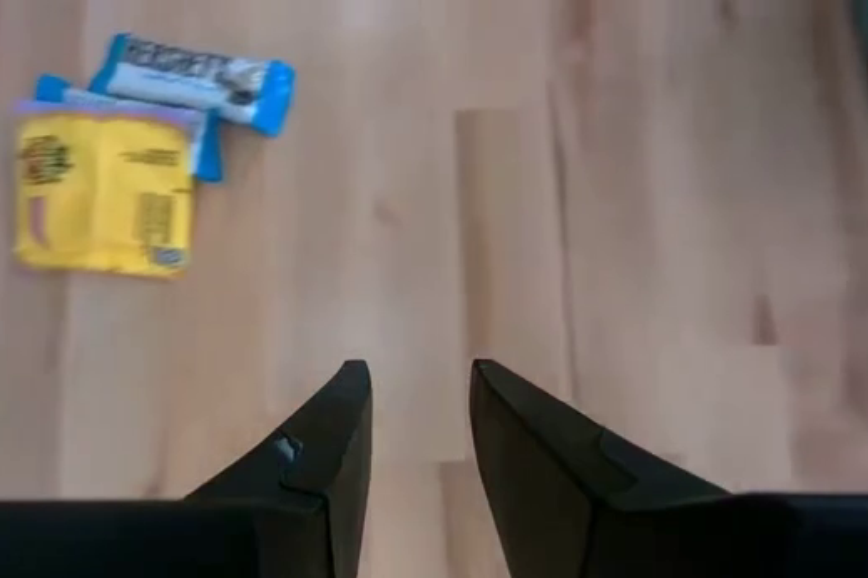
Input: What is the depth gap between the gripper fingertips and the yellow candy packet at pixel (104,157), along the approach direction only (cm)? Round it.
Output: 15
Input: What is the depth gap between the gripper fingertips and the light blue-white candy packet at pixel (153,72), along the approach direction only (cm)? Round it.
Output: 17
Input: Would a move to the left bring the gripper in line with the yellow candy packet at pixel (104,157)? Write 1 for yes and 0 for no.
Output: 1
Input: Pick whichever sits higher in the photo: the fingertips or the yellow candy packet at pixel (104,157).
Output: the yellow candy packet at pixel (104,157)
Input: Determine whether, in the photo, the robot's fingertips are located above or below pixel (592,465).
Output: above
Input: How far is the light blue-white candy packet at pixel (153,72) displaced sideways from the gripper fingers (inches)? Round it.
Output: 5 to the left
